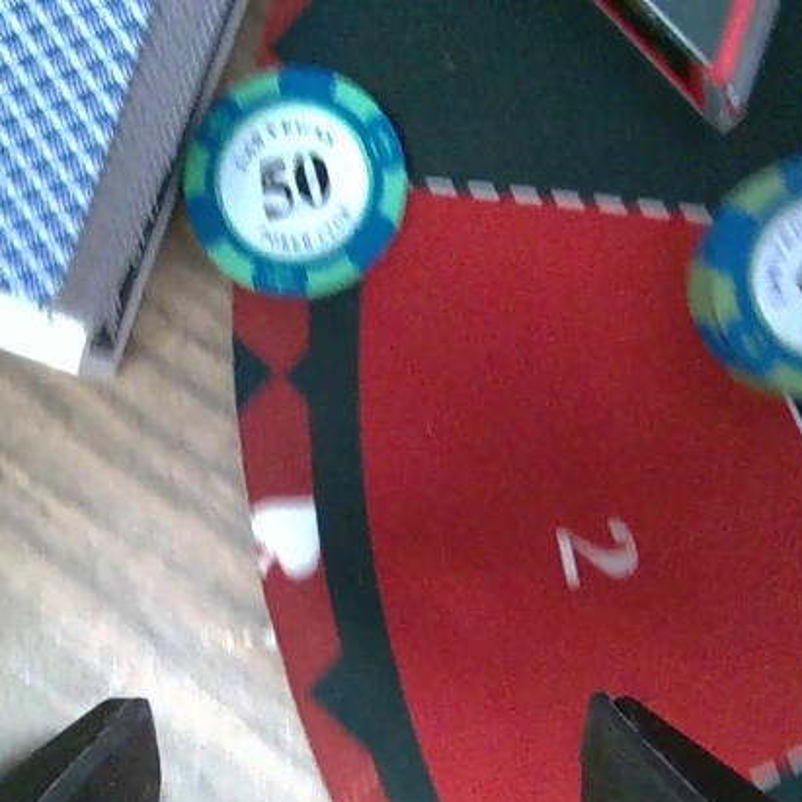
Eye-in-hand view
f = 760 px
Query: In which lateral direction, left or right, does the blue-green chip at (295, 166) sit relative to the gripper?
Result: left
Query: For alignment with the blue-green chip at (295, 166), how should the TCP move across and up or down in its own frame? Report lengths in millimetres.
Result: 13 to the left, 63 up
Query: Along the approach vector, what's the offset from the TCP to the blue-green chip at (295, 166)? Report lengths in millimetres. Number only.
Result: 74
